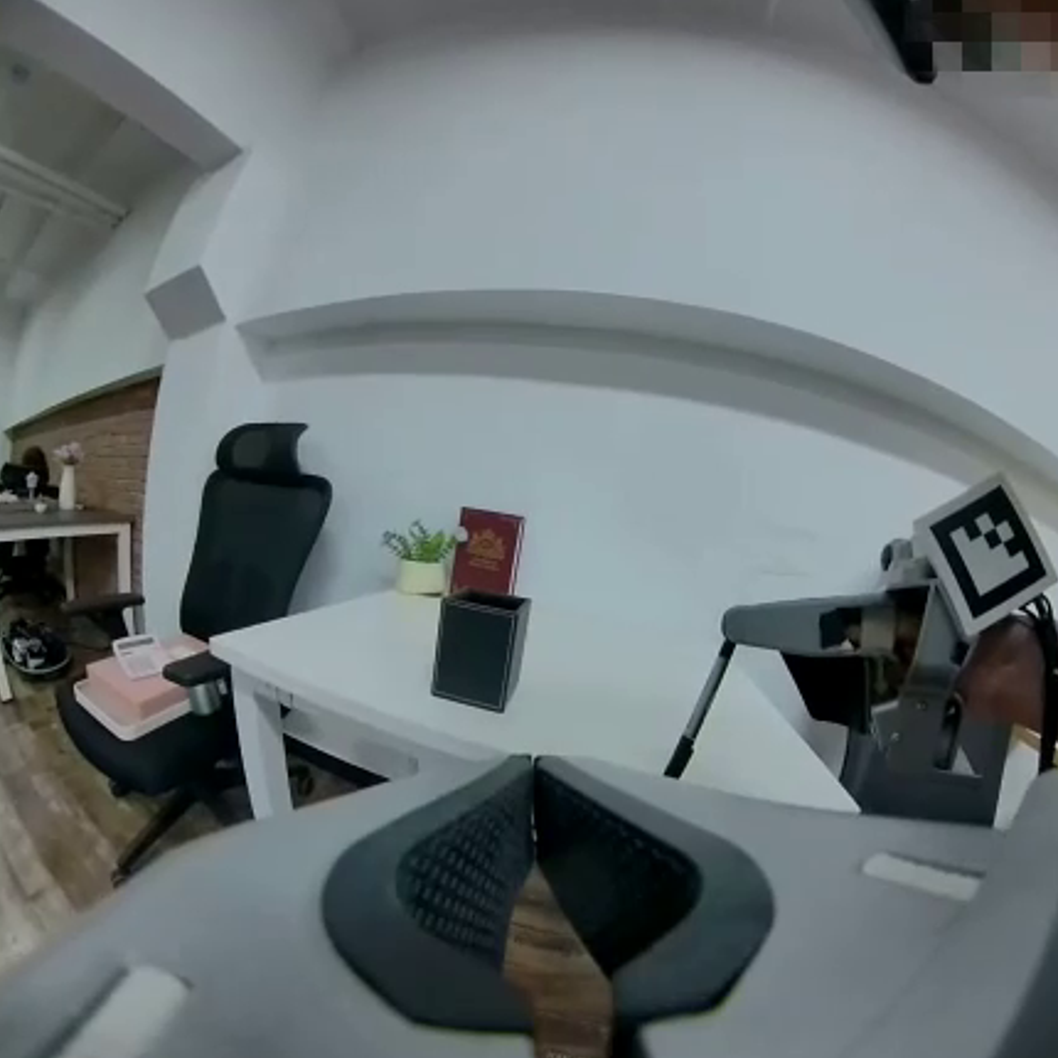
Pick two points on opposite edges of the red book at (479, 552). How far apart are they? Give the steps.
Actual size ≈ 15.3 cm
Edges: (456, 549), (517, 557)
Size in the image = sqrt((517 - 456)^2 + (557 - 549)^2) = 62 px
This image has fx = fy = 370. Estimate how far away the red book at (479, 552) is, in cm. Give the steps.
Distance from the camera = focal length * actual size / size in the image = 370 * 15.3 / 62 = 91.3 cm
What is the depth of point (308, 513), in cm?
86.1
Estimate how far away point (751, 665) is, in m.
0.84
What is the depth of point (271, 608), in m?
0.84
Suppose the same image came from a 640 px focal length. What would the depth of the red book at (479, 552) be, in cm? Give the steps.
Distance from the camera = focal length * actual size / size in the image = 640 * 15.3 / 62 = 157.9 cm
